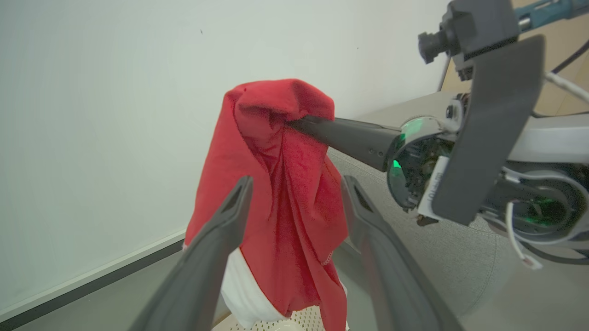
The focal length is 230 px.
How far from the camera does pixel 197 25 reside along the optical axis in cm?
48.1

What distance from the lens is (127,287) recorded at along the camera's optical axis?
586 mm

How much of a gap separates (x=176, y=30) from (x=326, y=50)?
18.64 inches

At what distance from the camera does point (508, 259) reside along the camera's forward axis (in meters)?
0.394

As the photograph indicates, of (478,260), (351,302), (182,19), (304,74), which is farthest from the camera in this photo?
(304,74)

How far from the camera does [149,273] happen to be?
2.061ft

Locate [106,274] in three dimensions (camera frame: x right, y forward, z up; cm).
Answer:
(-51.3, 56.9, -26.6)

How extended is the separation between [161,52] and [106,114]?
17.5 centimetres

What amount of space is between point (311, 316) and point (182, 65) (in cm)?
62.1

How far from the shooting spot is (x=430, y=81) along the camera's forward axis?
4.297 ft

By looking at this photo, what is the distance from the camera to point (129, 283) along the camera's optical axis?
597mm

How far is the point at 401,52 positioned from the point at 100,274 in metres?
1.404

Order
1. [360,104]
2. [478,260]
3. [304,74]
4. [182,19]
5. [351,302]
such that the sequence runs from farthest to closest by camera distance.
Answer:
1. [360,104]
2. [304,74]
3. [351,302]
4. [182,19]
5. [478,260]

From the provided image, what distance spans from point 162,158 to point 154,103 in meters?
0.137

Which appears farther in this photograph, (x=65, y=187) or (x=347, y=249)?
(x=347, y=249)

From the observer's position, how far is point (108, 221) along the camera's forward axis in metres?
0.528

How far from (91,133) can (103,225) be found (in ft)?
0.769

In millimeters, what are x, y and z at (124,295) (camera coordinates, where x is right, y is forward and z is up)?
(-466, 569, -323)

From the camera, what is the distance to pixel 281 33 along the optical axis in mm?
617

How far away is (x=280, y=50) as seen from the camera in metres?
0.637

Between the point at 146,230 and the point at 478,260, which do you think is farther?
the point at 146,230

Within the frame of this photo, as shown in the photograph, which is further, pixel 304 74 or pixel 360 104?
pixel 360 104

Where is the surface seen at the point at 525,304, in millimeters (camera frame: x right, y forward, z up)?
(628, 563, -353)
